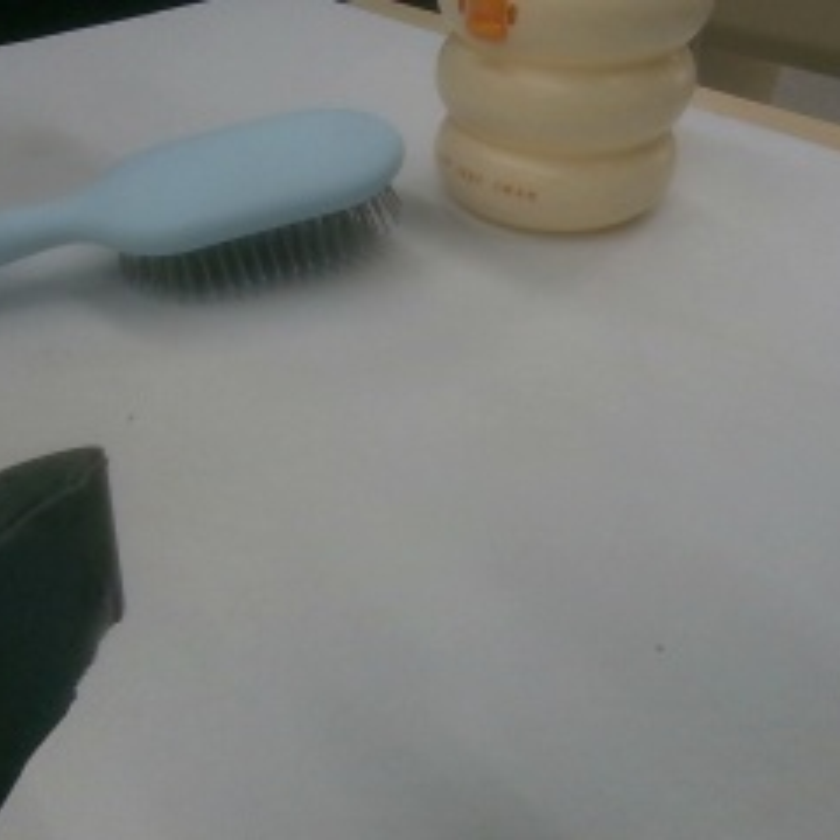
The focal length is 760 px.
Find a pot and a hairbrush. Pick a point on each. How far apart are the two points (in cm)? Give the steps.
Pot: pixel (568, 120), depth ≈ 28.0 cm
Hairbrush: pixel (180, 194), depth ≈ 25.8 cm
Offset in the image plane ≈ 14.0 cm
Depth offset = 28.0 − 25.8 = 2.2 cm
Total distance = √(offset in the image plane² + depth offset²) = √(14.0² + 2.2²) = 14.2 cm
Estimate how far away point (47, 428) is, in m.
0.225
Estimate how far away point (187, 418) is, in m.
0.230
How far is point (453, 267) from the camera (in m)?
0.297
